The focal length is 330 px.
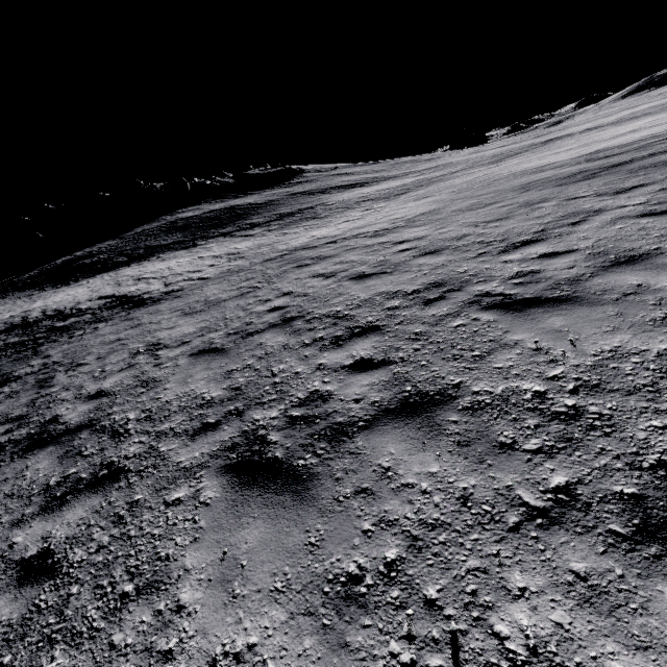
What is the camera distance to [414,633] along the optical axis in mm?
1938

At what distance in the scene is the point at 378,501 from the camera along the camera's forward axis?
108 inches

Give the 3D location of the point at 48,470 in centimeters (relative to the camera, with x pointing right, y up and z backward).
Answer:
(-421, -202, -492)

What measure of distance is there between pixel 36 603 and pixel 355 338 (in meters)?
4.52

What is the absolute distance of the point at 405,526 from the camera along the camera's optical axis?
249cm

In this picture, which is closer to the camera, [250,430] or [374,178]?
[250,430]

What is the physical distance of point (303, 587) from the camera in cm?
235

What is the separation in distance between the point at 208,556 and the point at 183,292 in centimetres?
1351

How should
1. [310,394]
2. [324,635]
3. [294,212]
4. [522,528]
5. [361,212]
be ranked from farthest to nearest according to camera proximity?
[294,212] → [361,212] → [310,394] → [522,528] → [324,635]

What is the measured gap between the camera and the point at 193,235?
122ft

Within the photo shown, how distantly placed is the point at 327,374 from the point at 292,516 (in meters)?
2.10

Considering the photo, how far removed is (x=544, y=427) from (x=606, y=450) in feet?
1.40

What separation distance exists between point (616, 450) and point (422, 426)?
1472mm

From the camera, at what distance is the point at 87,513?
3.79m

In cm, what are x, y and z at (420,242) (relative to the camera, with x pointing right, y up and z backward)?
(255, 267, -976)

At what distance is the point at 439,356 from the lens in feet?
13.9

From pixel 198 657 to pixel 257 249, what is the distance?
2030 centimetres

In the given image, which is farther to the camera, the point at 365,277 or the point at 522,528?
the point at 365,277

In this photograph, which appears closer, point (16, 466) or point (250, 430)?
point (250, 430)

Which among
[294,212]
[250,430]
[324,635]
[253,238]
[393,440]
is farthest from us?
[294,212]

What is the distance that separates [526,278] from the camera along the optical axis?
5414 mm

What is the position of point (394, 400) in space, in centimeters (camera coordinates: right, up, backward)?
(69, -76, -377)

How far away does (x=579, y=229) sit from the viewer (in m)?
6.64
